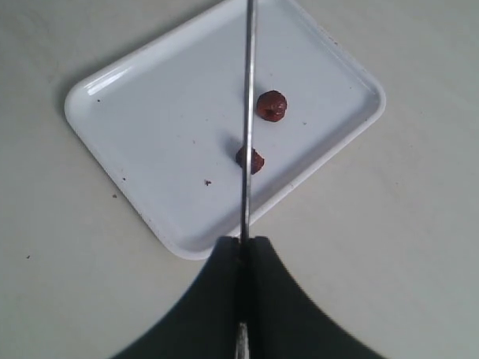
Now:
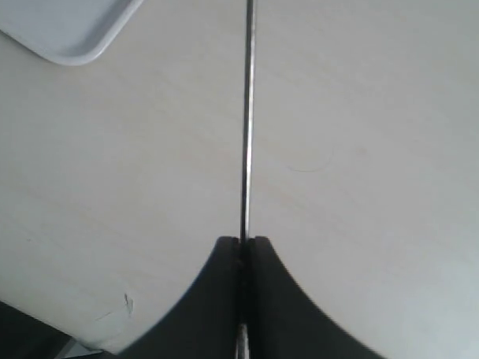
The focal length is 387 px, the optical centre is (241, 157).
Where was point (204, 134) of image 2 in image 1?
out of view
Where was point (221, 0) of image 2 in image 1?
[339, 225]
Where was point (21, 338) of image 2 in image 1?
out of view
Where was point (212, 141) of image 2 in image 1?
out of view
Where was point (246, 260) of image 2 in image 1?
on the gripper
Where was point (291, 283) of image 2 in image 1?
on the gripper
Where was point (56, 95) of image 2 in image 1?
[161, 283]
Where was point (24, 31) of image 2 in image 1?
[154, 214]
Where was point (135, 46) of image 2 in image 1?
hidden
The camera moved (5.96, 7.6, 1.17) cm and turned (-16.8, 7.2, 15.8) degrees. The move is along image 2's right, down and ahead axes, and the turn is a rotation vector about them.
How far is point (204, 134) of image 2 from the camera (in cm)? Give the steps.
Same point in image 1: out of view, so can't triangulate
Depth by eye ≈ 32.5 cm
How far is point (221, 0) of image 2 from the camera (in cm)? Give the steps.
Same point in image 1: (339, 225)
Lens distortion: small
Corrected for the turn = (339, 225) rotated by (16.8, -7.2, -15.8) degrees = (288, 90)
Parallax in y = 90 - 0 = 90 px
Pixels from centre = 90 - 157 = -67 px
Depth = (focal length · move down - pixels from centre · move ahead) / parallax = (387 · 7.6 - (-67) · 1.17) / 90 = (2941.2 - (-78.39)) / 90 = 3019.59 / 90 = 33.6 cm
